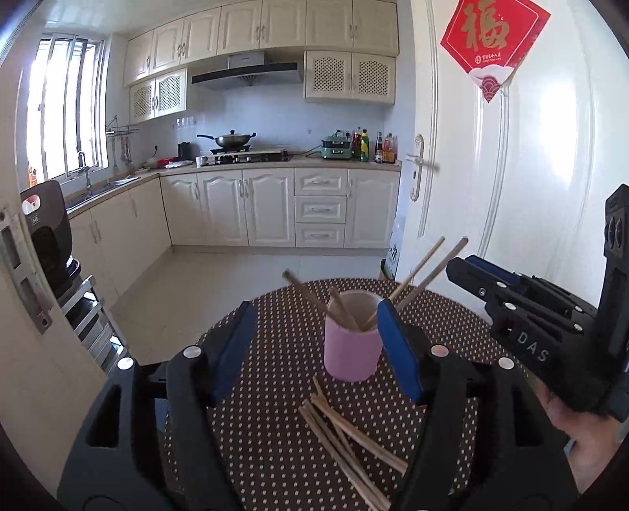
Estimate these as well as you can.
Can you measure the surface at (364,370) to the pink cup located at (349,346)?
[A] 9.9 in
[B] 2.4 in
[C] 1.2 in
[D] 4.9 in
[B] 2.4 in
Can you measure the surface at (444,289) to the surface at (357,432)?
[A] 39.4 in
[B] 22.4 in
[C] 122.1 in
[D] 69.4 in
[B] 22.4 in
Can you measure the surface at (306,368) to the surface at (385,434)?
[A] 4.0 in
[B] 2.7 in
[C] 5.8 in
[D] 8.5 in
[C] 5.8 in
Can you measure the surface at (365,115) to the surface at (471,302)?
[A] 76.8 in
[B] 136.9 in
[A] 76.8 in
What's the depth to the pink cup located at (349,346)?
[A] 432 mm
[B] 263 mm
[B] 263 mm
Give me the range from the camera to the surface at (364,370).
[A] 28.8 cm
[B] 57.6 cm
[A] 28.8 cm
